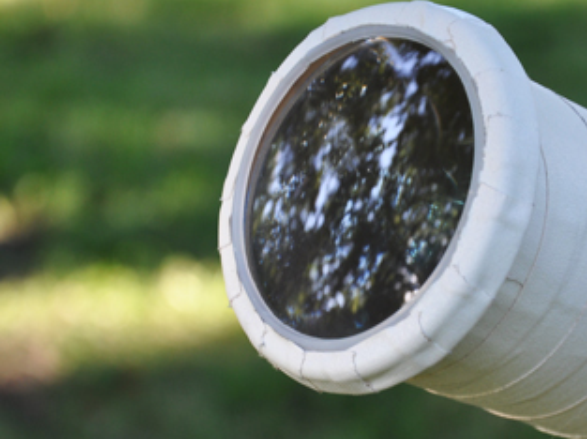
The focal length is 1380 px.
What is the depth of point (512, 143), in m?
0.354
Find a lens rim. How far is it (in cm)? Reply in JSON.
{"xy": [477, 224], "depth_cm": 35.3}
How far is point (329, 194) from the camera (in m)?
0.388
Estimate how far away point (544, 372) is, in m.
0.384
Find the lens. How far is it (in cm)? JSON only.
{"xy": [359, 188], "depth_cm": 38.4}
